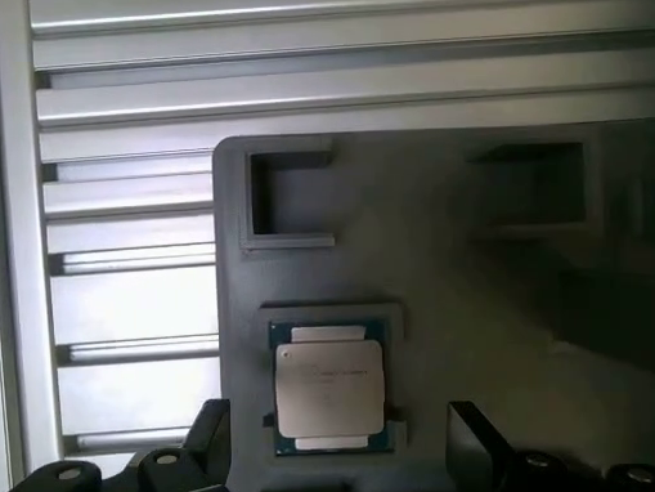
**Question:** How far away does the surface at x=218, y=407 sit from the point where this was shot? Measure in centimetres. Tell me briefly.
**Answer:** About 13.5 centimeters from the camera.

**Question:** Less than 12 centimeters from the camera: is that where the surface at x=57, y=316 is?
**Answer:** No

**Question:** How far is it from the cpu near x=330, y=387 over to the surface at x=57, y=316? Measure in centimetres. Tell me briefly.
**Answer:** approx 11.9 centimeters

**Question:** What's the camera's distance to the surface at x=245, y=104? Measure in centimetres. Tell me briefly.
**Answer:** Close to 21.3 centimeters.

